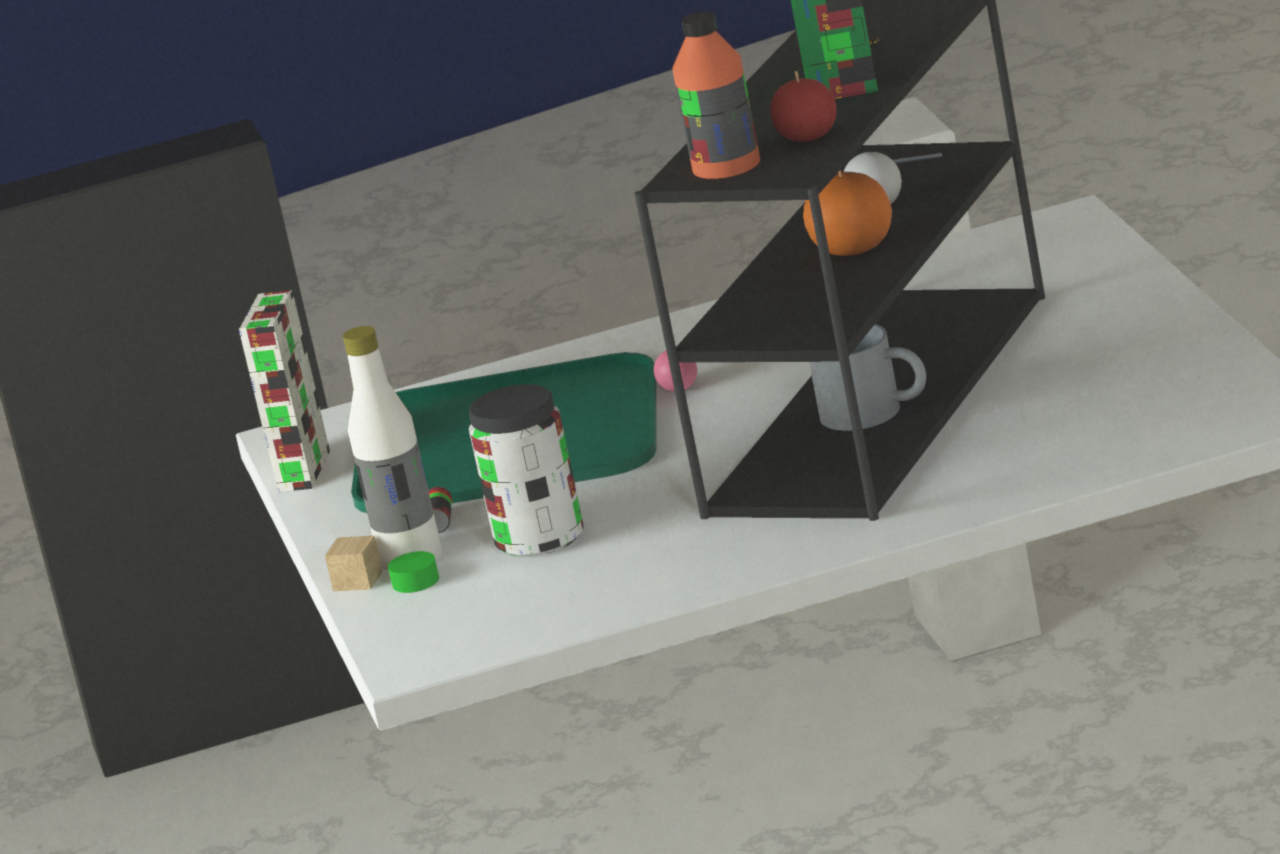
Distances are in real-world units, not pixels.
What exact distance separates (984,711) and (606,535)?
1.572m

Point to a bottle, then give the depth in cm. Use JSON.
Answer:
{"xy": [714, 101], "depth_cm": 425.2}

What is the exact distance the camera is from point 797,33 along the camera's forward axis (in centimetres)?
438.5

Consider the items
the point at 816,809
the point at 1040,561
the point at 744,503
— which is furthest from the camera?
the point at 1040,561

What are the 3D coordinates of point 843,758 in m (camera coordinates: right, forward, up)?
(0.250, 5.863, -0.407)

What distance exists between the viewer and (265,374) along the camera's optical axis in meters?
4.603

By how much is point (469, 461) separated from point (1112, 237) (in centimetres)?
71.7

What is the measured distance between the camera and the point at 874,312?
434.7 cm

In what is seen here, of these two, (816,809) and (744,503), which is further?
(816,809)

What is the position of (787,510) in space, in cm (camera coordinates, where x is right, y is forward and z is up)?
(13.5, 437.9, -7.7)

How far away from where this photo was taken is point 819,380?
14.772ft

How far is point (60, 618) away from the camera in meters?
6.164

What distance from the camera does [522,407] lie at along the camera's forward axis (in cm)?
436.9

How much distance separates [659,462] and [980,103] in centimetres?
339.3

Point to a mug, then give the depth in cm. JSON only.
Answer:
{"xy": [867, 383], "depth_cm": 448.9}

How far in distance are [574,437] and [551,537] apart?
25.5cm

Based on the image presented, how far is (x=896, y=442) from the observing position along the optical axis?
446.2cm

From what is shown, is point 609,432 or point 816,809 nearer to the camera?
point 609,432

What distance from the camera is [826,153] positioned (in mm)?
4288
